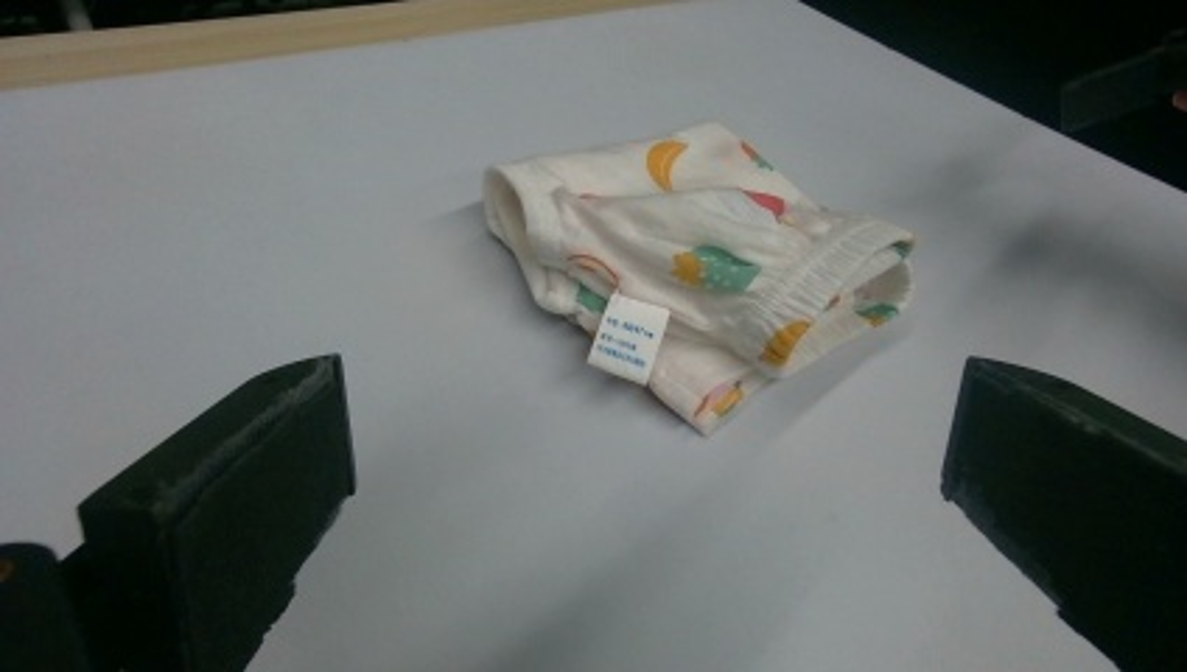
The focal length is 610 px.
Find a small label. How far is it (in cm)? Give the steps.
Position in the image: (628, 337)
Endpoints: (615, 375), (639, 303)
Apparent size = √((639 − 615)² + (375 − 303)²) = 76 px
Real size ≈ 2.6 cm
Distance = focal length × real size / apparent size = 610 × 2.6 / 76 = 20.9 cm
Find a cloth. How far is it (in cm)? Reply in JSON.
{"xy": [664, 219], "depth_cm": 21.3}
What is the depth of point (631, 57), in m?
0.403
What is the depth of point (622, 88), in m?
0.369
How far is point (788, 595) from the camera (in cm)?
17.1
